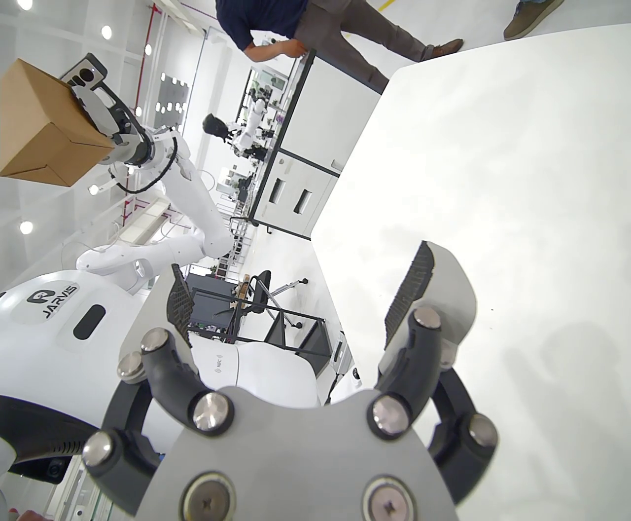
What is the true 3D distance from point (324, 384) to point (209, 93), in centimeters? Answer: 659.8 centimeters
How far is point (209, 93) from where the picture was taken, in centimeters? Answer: 554.2 centimeters
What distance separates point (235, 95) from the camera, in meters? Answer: 5.640 meters
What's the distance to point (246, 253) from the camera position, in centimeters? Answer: 555.3 centimeters
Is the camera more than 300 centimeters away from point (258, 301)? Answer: no
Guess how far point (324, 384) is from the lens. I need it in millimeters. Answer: 1685 millimeters
